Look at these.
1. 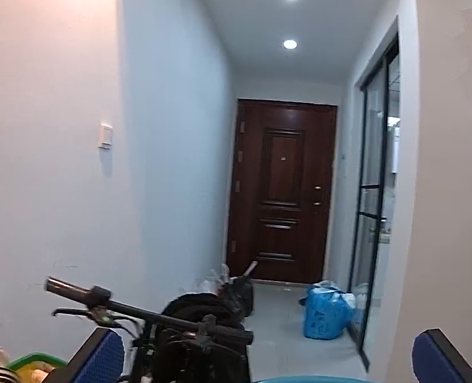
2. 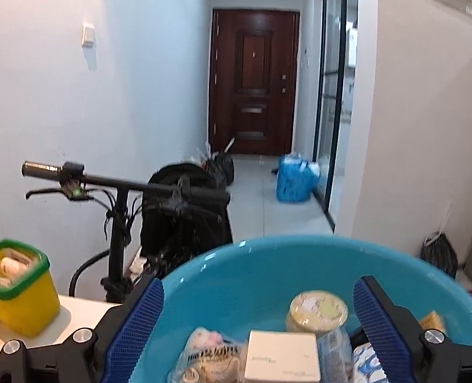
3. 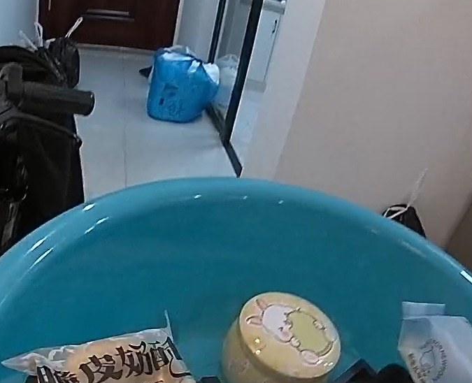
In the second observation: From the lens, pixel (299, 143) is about 11.4 ft away.
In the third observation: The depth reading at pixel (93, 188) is 5.6 ft.
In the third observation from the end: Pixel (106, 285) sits 4.4 ft from the camera.
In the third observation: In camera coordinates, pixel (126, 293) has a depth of 0.8 ft.
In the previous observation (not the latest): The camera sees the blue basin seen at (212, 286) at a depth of 1.0 ft.
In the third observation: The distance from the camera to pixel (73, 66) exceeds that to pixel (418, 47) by 3.9 ft.
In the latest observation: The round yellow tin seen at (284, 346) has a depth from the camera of 0.8 ft.
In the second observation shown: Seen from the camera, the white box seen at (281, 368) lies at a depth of 0.6 ft.
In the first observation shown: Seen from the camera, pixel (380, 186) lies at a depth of 7.4 ft.
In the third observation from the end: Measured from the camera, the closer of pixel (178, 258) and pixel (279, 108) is pixel (178, 258).
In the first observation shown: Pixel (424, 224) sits 4.4 ft from the camera.
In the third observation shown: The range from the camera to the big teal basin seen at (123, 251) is 0.7 ft.
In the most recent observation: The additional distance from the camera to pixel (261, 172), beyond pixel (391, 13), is 1.2 ft.
